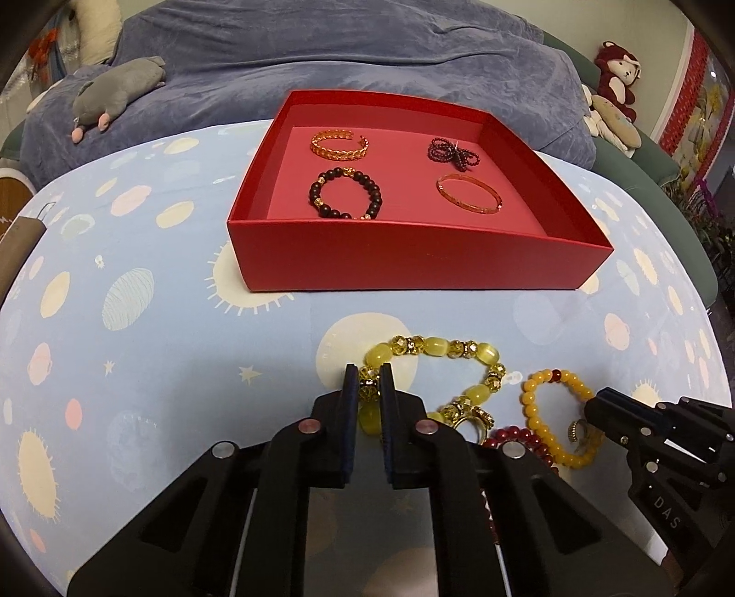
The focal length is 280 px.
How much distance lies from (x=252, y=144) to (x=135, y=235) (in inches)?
6.10

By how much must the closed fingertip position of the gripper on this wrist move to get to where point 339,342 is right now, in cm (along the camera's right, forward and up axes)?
(-1.4, 0.7, 1.3)

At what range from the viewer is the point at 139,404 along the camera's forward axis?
10.1 cm

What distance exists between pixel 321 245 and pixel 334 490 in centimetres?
10.7

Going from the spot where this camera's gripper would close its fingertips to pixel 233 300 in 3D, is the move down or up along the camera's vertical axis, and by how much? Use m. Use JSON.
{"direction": "up", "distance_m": 0.034}

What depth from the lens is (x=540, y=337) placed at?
15.5cm

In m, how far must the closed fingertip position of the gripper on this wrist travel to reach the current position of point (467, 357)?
0.054

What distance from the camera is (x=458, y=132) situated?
0.295 meters

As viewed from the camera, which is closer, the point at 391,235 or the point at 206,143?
the point at 391,235

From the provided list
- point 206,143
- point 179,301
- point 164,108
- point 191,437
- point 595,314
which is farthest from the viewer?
point 164,108

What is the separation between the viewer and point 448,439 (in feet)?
0.225

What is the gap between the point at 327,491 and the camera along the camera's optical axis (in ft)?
0.317

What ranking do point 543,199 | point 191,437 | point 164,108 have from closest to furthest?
point 191,437
point 543,199
point 164,108

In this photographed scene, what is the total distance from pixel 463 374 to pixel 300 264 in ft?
0.322

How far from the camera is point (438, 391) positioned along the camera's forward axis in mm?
129

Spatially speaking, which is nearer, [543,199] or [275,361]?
[275,361]

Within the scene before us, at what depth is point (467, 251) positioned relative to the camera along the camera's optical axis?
13.6cm

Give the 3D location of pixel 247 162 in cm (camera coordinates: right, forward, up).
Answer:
(-11.3, 22.6, 12.7)

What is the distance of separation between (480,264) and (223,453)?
0.144 meters

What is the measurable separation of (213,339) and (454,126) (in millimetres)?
337

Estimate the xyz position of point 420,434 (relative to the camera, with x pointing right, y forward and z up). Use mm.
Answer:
(15, 72, -38)

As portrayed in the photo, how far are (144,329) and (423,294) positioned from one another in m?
0.165

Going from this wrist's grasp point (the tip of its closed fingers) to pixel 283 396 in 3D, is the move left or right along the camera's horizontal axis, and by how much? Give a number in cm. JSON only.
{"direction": "left", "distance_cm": 3.8}

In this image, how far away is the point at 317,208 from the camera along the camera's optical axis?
0.191 meters

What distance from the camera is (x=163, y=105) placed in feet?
1.642

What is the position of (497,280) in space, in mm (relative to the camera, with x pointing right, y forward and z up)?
(79, 159, 11)

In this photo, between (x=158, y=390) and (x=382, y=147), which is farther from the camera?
(x=382, y=147)
